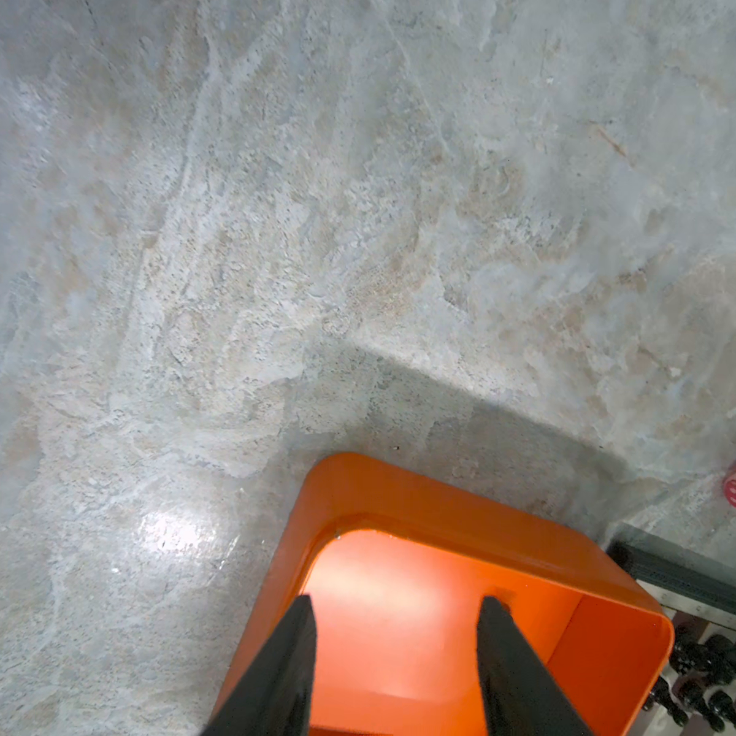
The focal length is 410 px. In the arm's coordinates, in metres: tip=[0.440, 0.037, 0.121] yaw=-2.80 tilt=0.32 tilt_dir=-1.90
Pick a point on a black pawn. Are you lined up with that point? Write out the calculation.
Black pawn: at (719, 701)
Where the gripper would land: (344, 437)
Offset right in the image ~ 0.242 m
Offset up in the image ~ -0.188 m
Image right, in the arm's axes = (cos(yaw), sin(yaw)) = (cos(-2.80), sin(-2.80)) = (-0.942, -0.335)
Image up, in the arm's axes = (-sin(yaw), cos(yaw)) = (0.335, -0.942)
Move = offset right * image right + offset up * image up = 0.242 * (-0.942, -0.335) + (-0.188) * (0.335, -0.942) = (-0.291, 0.096) m
Target = tip + move = (0.440, 0.037) + (-0.291, 0.096) = (0.149, 0.133) m
Distance to move = sqrt((-0.291)**2 + 0.096**2) = 0.306 m
Lined up (within 0.02 m)? 0.306 >= 0.02, so no
